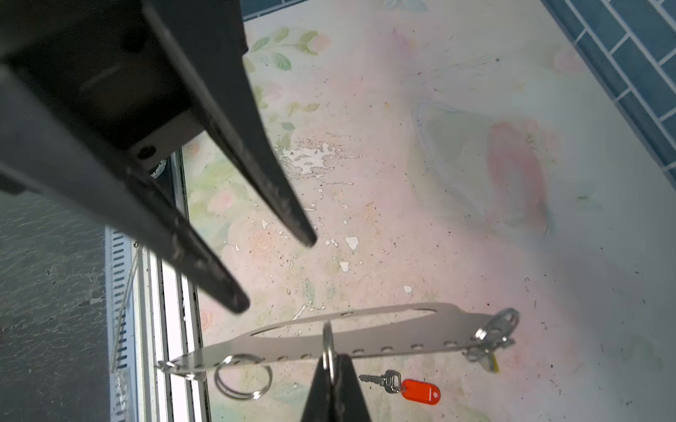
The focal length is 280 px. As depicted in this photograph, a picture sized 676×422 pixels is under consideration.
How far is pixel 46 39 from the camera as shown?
0.06 meters

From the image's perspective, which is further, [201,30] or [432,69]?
[432,69]

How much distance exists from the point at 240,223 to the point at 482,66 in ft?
1.59

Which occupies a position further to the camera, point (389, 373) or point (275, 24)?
point (275, 24)

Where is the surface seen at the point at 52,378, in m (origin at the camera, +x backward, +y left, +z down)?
(-0.405, 0.422, 0.231)

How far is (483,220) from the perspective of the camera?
42.2 centimetres

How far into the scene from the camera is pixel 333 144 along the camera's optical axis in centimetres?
47.7

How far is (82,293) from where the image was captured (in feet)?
1.44

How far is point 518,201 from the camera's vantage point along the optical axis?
42.6 cm

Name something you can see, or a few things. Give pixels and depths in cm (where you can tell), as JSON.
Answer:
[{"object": "flat grey metal plate", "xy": [400, 337]}, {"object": "red-tagged key", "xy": [417, 391], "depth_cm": 36.5}]

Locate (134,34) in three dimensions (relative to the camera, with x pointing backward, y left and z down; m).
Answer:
(-0.073, 0.054, -0.044)

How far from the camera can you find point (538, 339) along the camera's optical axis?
37.3cm

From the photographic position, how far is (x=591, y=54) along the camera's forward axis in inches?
19.74

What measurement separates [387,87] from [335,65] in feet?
0.35

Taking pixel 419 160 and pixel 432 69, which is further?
pixel 432 69

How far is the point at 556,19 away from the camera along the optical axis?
1.715 feet

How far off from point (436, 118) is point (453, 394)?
1.243 ft

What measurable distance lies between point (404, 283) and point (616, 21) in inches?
19.93
